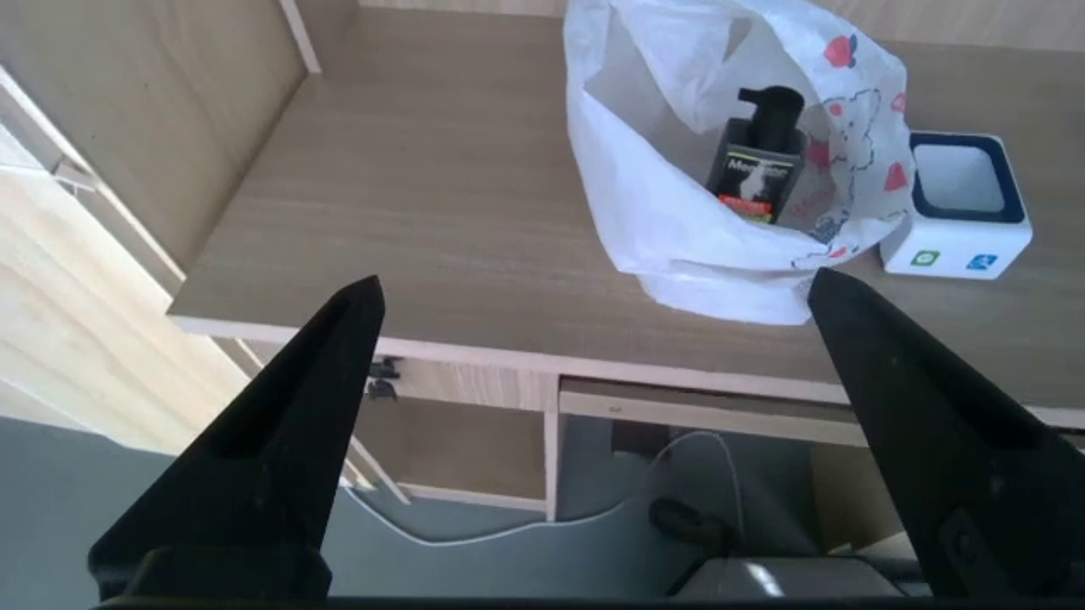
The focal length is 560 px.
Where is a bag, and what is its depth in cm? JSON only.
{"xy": [680, 187], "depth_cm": 35.1}
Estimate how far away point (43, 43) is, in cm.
35.5
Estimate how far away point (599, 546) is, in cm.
101.8
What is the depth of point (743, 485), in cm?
107.7
